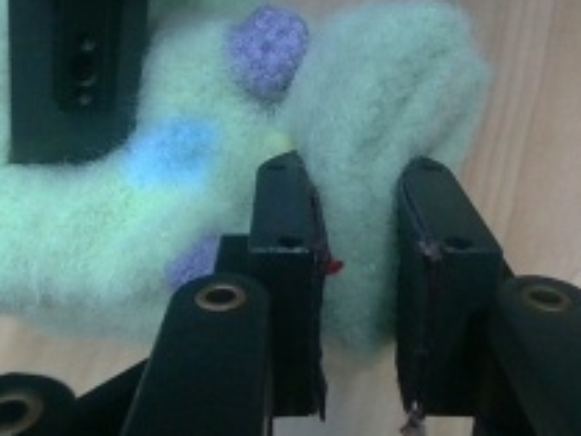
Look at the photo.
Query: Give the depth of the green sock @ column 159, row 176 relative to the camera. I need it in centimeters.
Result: Approximately 10.3 cm.
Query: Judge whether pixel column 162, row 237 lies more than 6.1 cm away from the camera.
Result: yes
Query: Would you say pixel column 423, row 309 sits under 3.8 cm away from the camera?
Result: no
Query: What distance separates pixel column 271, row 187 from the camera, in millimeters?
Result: Somewhere near 88 mm.
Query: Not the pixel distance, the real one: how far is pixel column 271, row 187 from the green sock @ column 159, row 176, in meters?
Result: About 0.024 m, straight-line.
